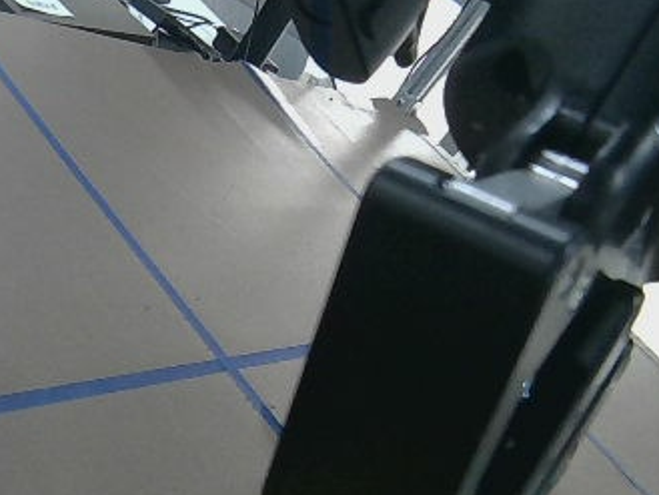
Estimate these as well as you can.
The spot at (181, 221) or the spot at (605, 271), farther from camera?
For the spot at (181, 221) versus the spot at (605, 271), the deeper object is the spot at (181, 221).
Report the depth value at the spot at (119, 15).
The spot at (119, 15) lies at roughly 1.09 m from the camera.
how much further is the spot at (549, 371) than the spot at (577, 271) from the cam
The extra depth of the spot at (549, 371) over the spot at (577, 271) is 0.03 m.
Quick one: depth of the spot at (611, 49)?
The range from the camera to the spot at (611, 49) is 0.17 m.
Give me the range from the camera to the spot at (637, 253).
The camera is separated from the spot at (637, 253) by 0.18 m.
